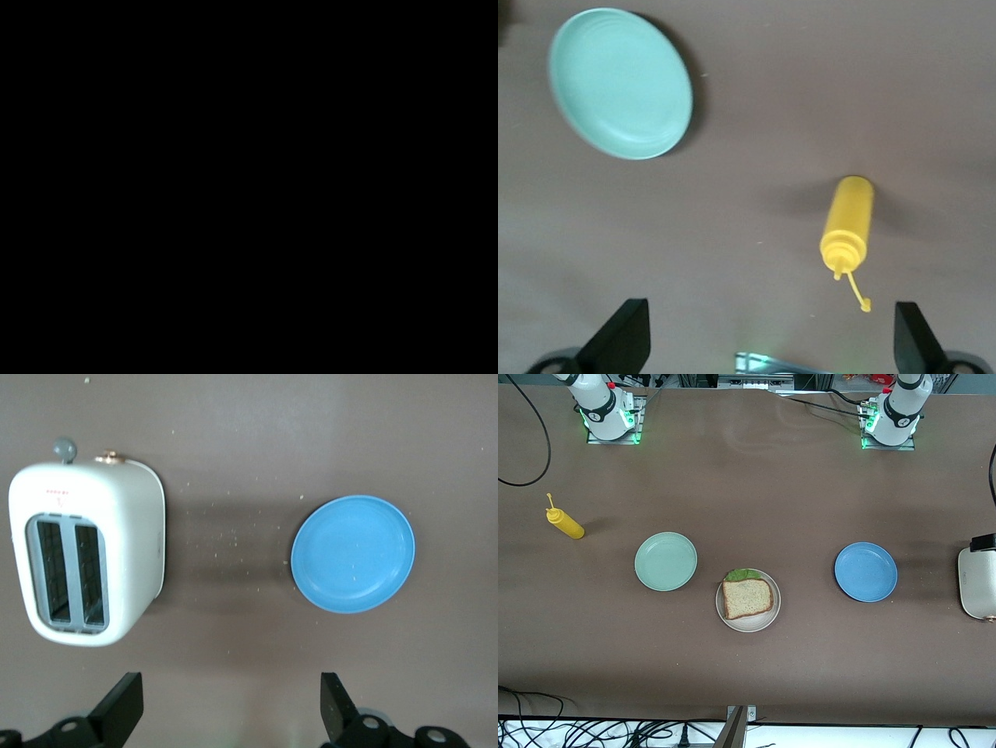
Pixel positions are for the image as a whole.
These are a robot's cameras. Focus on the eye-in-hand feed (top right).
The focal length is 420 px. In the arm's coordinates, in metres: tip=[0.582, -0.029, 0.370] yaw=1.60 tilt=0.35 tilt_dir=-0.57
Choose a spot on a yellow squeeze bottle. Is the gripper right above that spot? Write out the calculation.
Yellow squeeze bottle: pixel (848, 222)
Where the gripper would land: (854, 87)
Offset right in the picture ≈ 0.009 m
Offset up in the picture ≈ -0.111 m
Picture right, in the arm's axes = (cos(yaw), sin(yaw)) = (cos(1.60), sin(1.60)) = (-0.029, 1.000)
Picture up, in the arm's axes = (-sin(yaw), cos(yaw)) = (-1.000, -0.029)
Move = offset right · picture right + offset up · picture up = 0.009 · (-0.029, 1.000) + (-0.111) · (-1.000, -0.029) = (0.111, 0.012) m
New position = tip + move = (0.582, -0.029) + (0.111, 0.012) = (0.693, -0.017) m
Distance to move = √(0.111² + 0.012²) = 0.112 m
Lined up (within 0.02 m)? 0.112 ≥ 0.02, so no
